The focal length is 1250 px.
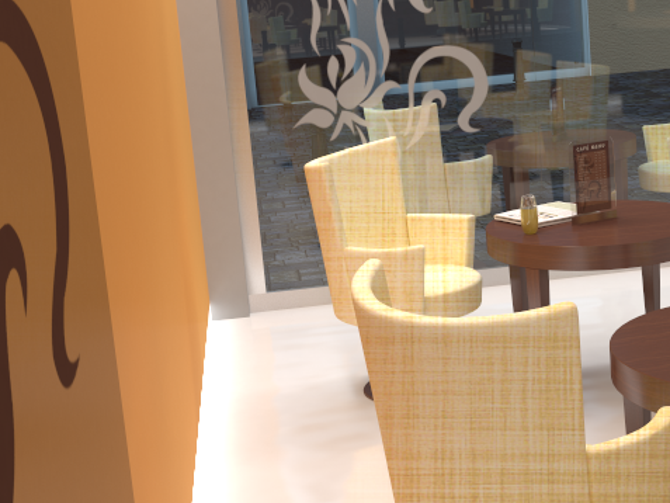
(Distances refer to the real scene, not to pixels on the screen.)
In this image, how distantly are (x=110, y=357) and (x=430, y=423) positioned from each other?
73cm

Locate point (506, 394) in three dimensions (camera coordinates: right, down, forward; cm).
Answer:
(36, 30, 260)

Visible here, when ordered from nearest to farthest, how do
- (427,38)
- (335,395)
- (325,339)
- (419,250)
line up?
(419,250) → (335,395) → (325,339) → (427,38)

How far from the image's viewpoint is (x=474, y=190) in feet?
21.9

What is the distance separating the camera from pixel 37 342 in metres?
1.68

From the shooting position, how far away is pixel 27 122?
177 cm

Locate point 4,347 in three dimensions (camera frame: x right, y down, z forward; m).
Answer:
(-0.39, 0.11, 1.48)

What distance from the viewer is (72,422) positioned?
1.90m

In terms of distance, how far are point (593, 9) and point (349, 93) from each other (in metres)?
1.37

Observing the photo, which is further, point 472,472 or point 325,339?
point 325,339

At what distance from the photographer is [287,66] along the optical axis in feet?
21.2

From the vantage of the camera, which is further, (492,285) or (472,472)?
(492,285)

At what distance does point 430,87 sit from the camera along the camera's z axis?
6545 millimetres

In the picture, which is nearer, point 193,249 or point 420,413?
point 420,413

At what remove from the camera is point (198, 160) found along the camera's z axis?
6.44 metres

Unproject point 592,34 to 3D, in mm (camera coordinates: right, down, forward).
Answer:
(1368, -1155, 6553)

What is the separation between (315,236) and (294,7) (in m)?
1.21

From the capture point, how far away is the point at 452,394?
2657mm

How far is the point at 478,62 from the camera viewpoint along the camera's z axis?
654cm

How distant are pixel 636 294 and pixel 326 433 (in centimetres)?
225

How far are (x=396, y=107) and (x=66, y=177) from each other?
15.0 feet

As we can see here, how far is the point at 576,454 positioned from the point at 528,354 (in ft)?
0.84

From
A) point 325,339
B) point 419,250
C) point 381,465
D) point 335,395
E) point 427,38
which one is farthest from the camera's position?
point 427,38
